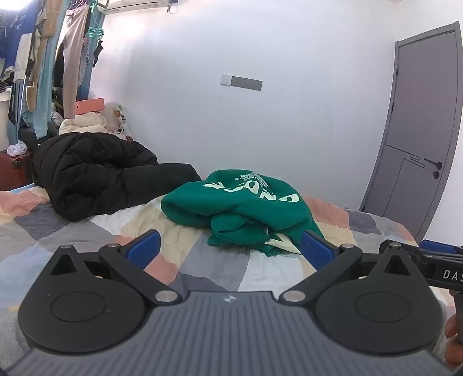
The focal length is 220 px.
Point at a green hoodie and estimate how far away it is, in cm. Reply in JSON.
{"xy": [253, 210], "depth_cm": 56.6}
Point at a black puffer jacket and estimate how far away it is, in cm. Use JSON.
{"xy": [89, 174], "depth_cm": 56.4}
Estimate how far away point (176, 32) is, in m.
1.592
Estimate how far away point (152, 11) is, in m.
1.511
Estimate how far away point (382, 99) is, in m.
1.594
